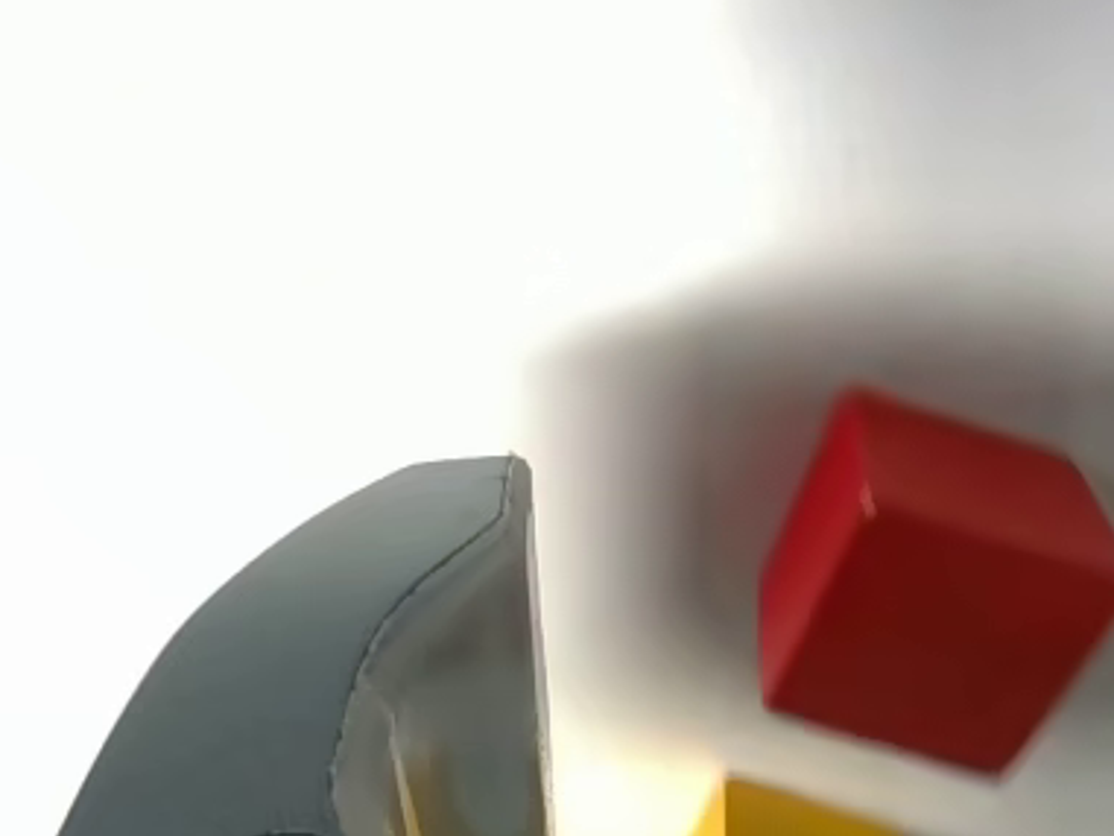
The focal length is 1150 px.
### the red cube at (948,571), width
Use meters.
0.051

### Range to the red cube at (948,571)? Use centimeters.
15.9

